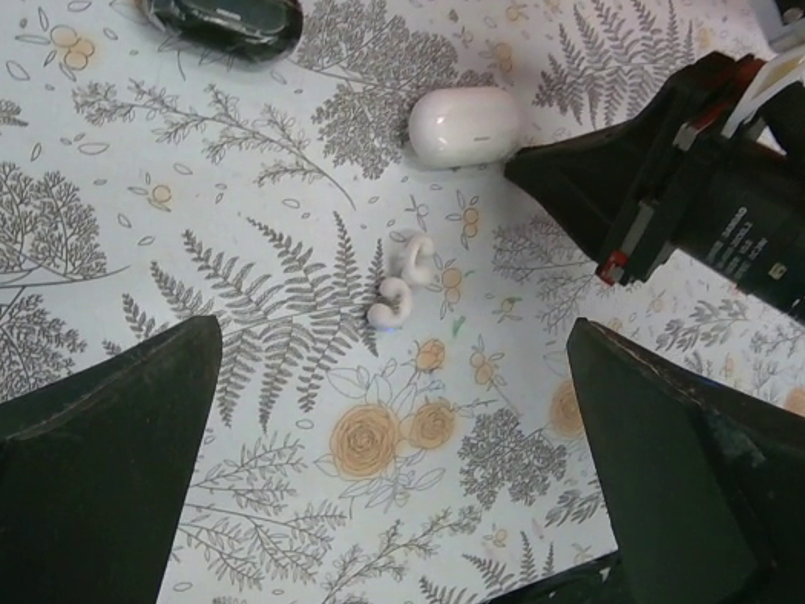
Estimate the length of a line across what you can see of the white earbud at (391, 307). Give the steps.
Actual span ~ 2.7 cm
Edge pixels: (381, 329), (404, 280)
Span in the image = sqrt((404 - 381)**2 + (329 - 280)**2) = 54 px
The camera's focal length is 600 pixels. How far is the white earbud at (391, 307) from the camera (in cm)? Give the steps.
Depth = focal length * actual span / span in the image = 600 * 2.7 / 54 = 30.0 cm
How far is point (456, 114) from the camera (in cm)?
30.2
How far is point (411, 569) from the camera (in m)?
0.33
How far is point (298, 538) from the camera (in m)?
0.30
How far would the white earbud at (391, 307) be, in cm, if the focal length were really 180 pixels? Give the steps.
Depth = focal length * actual span / span in the image = 180 * 2.7 / 54 = 9.0 cm
